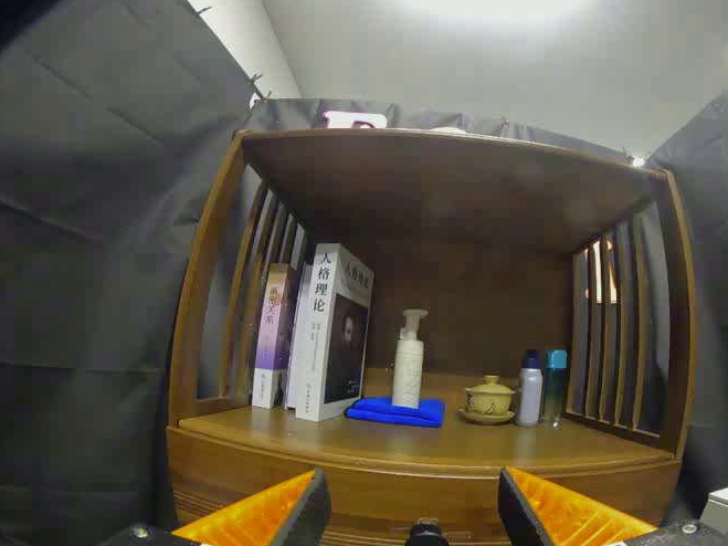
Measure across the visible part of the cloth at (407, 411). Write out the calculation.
Physical size ≈ 13.4 cm
Endpoints: (348, 409), (442, 413)
Size in pixels = √((442 − 348)² + (413 − 409)²) = 94 px
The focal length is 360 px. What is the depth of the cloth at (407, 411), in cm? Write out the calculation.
Distance = focal length × physical size / size in pixels = 360 × 13.4 / 94 = 51.3 cm
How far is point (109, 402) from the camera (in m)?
0.671
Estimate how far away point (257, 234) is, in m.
0.508
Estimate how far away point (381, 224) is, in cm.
63.2
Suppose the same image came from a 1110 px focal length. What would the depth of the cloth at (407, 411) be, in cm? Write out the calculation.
Distance = focal length × physical size / size in pixels = 1110 × 13.4 / 94 = 158.2 cm
